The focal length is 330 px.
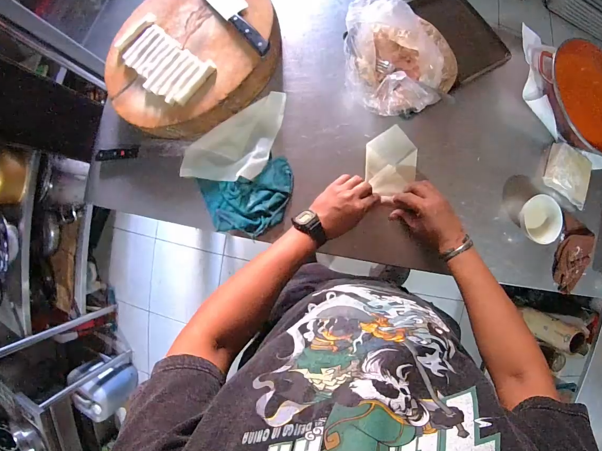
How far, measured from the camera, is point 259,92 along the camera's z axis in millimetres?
609

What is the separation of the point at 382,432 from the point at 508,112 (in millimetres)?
648

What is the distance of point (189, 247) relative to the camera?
56.04 inches

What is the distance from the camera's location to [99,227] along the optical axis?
145.0 centimetres

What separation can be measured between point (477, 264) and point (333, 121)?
37.0cm

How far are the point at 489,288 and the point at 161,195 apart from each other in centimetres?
63.7

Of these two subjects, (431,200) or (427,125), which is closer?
(431,200)

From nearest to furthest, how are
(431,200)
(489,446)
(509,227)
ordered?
1. (489,446)
2. (431,200)
3. (509,227)

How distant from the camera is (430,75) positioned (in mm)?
515

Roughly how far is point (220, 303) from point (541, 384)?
1.479 feet

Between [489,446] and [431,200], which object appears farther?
[431,200]

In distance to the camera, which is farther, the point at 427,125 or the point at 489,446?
the point at 427,125

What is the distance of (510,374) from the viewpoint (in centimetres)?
34.5

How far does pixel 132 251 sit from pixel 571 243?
1710 millimetres

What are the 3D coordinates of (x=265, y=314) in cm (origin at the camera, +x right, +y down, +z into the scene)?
(-5.4, 12.8, 45.8)

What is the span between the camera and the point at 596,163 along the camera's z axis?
0.50m

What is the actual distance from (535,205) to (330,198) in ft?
1.29

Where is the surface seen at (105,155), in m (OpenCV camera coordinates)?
(-0.461, -0.161, 0.650)

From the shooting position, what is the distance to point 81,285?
1205 millimetres

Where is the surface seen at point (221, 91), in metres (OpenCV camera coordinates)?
(-0.149, -0.240, 0.543)

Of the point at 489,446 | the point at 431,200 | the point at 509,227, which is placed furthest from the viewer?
the point at 509,227

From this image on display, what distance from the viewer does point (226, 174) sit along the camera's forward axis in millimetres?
615

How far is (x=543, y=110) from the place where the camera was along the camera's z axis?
490 mm
